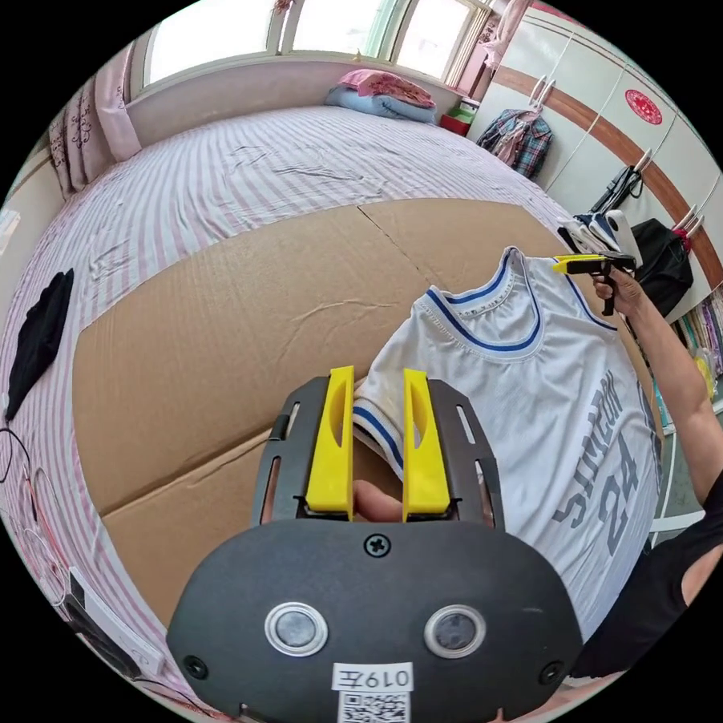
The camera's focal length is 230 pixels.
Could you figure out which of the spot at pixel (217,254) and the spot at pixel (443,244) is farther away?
spot at pixel (443,244)

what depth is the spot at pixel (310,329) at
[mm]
263

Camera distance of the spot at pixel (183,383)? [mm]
213

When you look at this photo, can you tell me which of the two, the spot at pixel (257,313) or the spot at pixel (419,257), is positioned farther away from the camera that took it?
spot at pixel (419,257)

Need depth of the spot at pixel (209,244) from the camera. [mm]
333

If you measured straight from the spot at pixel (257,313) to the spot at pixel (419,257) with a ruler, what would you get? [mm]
265

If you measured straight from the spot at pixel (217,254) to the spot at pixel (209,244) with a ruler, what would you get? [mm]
91

